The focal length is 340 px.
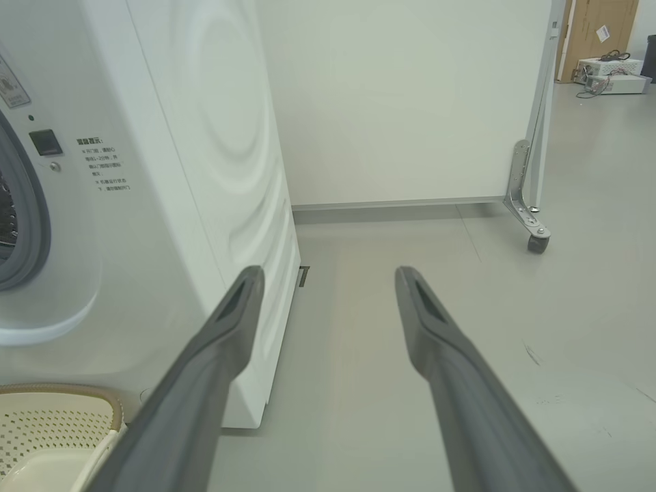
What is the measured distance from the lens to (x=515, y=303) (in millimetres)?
704

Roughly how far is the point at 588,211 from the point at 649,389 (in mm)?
650

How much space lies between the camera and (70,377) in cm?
43.9

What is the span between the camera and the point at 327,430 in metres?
0.505

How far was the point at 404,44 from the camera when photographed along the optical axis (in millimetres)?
797

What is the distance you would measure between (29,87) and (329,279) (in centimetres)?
69.0

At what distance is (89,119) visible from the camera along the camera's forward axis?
25.4cm

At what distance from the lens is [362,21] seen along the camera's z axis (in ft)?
2.552

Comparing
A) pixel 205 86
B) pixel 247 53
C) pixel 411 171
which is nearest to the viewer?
pixel 205 86

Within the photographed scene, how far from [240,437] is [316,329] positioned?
0.265 meters

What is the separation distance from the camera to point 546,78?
813 millimetres

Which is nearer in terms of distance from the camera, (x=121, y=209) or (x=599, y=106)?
(x=121, y=209)

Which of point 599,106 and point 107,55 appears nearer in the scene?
point 107,55

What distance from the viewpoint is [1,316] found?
0.407 meters

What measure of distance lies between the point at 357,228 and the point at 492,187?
40.0cm

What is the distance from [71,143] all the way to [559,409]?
69.2cm

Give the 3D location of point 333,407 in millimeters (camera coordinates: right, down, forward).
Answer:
(8, 272, 540)

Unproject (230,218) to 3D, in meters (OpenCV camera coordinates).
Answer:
(-0.128, -0.036, 0.433)

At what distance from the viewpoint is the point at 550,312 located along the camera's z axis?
2.194ft

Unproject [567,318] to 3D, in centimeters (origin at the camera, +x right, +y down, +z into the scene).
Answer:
(46.7, 14.2, 65.0)

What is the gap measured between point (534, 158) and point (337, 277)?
0.619 m

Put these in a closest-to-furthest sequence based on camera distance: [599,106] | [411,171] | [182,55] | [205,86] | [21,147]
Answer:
[21,147]
[182,55]
[205,86]
[411,171]
[599,106]

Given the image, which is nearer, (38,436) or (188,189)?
(188,189)
